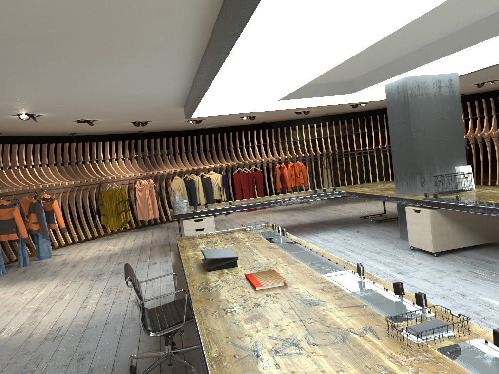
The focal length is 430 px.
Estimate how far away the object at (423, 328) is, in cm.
184.6
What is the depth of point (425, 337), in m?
1.84
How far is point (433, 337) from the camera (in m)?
1.84
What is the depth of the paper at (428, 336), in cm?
184.7
